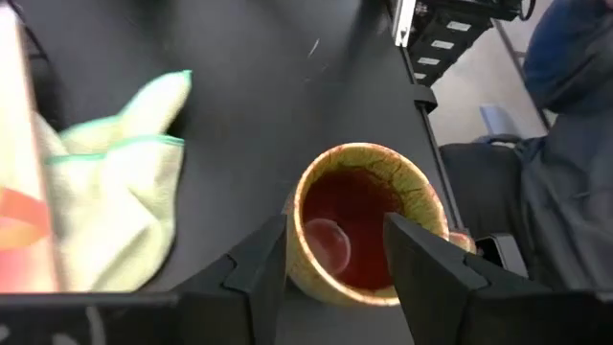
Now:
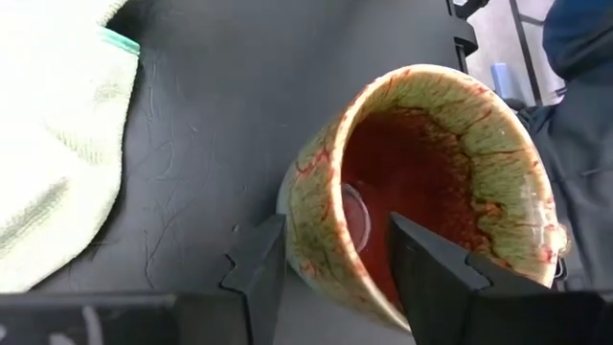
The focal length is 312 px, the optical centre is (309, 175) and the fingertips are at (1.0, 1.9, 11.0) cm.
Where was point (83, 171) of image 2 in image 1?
[154, 223]
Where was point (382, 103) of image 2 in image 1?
[330, 166]
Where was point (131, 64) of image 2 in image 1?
[179, 153]
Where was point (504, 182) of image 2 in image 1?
[419, 209]
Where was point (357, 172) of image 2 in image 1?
[336, 211]
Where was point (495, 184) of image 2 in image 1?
[415, 211]
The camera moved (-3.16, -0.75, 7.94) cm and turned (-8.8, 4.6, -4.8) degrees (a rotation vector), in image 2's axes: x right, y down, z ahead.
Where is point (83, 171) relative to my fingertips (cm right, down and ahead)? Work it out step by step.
Match in image 1: (154, 223)
Lens distortion: small
Corrected for the turn = (154, 223) rotated by (8.8, -4.6, 4.8) degrees = (121, 161)
Parallax in x = 121 − 83 = 38 px
Pixels from centre = 121 − 309 = -188 px
Depth = (focal length × move right − pixels from centre × move ahead) / parallax = (312 × (-3.16) − (-188) × 7.94) / 38 = (-985.92 − (-1492.72)) / 38 = 506.8 / 38 = 13.3 cm
Right of the camera = (x − centre x) × depth / focal length = (83 − 309) × 13.3 / 312 = -9.6 cm
Down from the camera = (y − centre y) × depth / focal length = (171 − 175) × 13.3 / 312 = -0.2 cm
Offset = (right, down, depth) − fingertips = (-9.6, -0.2, 13.3) − (1.0, 1.9, 11.0) = (-10.6, -2.1, 2.3) cm
If I closed now, would that point be between the fingertips? no
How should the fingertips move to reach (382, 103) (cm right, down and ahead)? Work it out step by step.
Match in image 1: (330, 166)
Lens distortion: small
Corrected for the turn = (330, 166) rotated by (8.8, -4.6, 4.8) degrees = (308, 118)
Parallax in x = 308 − 382 = -74 px
Pixels from centre = 308 − 309 = -1 px
Depth = (focal length × move right − pixels from centre × move ahead) / parallax = (312 × (-3.16) − (-1) × 7.94) / (-74) = (-985.92 − (-7.94)) / (-74) = -977.98 / (-74) = 13.2 cm
Right of the camera = (x − centre x) × depth / focal length = (382 − 309) × 13.2 / 312 = 3.1 cm
Down from the camera = (y − centre y) × depth / focal length = (103 − 175) × 13.2 / 312 = -3.0 cm
Offset = (right, down, depth) − fingertips = (3.1, -3.0, 13.2) − (1.0, 1.9, 11.0) = (2.1, -4.9, 2.2) cm
If I closed now, would that point be between the fingertips? no
